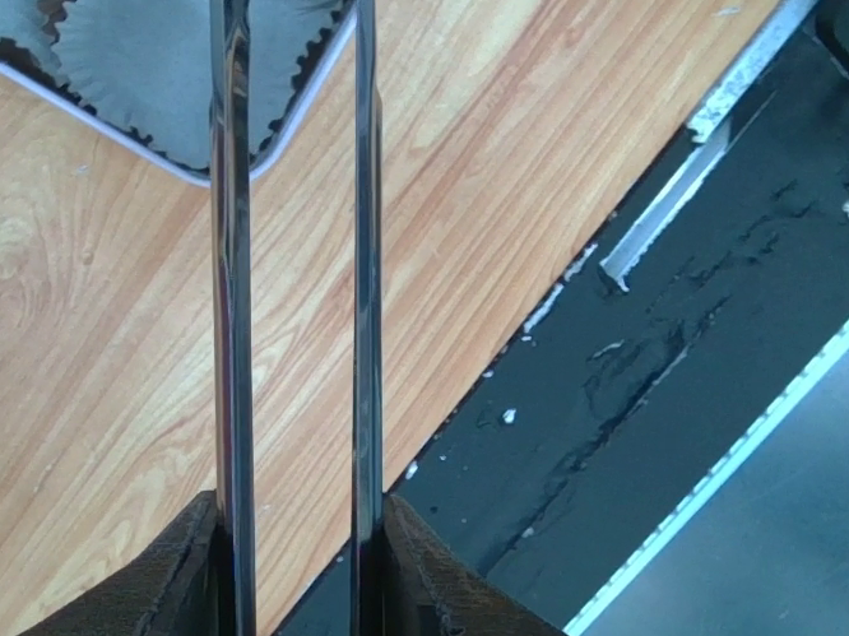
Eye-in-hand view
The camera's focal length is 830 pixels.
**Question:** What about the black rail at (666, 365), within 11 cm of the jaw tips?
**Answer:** no

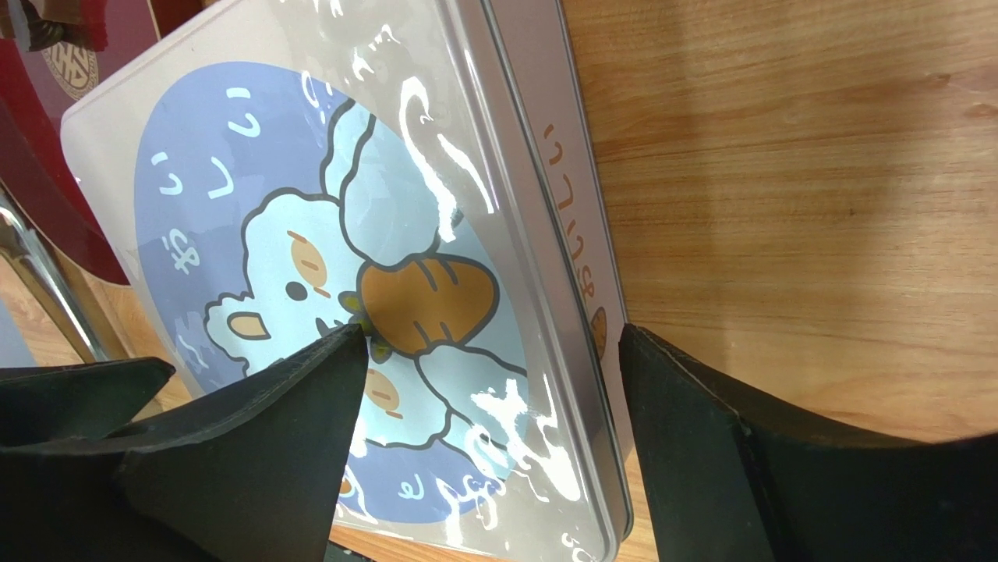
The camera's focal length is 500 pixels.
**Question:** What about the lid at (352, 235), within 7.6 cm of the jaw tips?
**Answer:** yes

